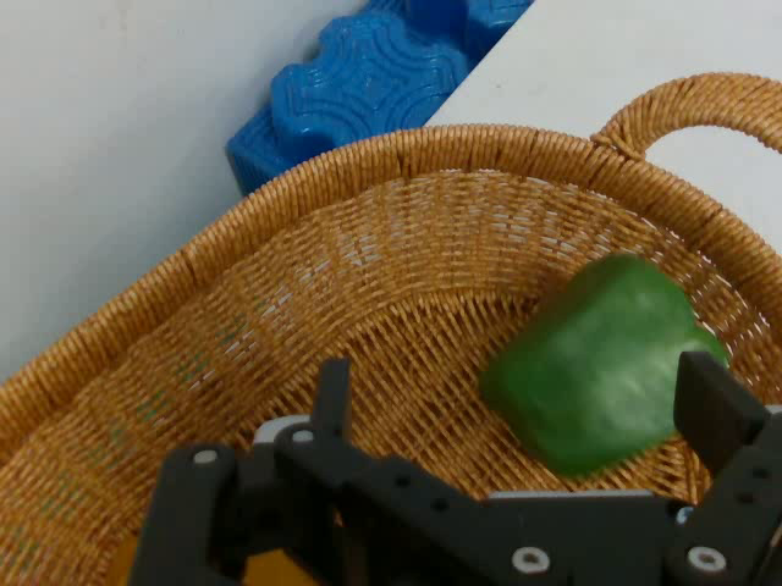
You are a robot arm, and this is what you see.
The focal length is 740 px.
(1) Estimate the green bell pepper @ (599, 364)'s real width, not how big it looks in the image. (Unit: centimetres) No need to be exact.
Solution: about 8 cm
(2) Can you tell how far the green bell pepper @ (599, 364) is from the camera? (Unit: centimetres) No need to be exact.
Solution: about 26 cm
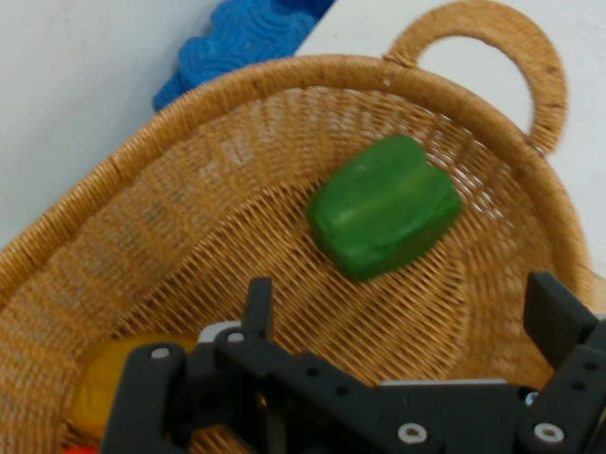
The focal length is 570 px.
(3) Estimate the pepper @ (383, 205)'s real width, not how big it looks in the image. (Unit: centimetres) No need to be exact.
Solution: about 7 cm
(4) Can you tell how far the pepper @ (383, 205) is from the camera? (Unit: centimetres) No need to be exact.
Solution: about 30 cm
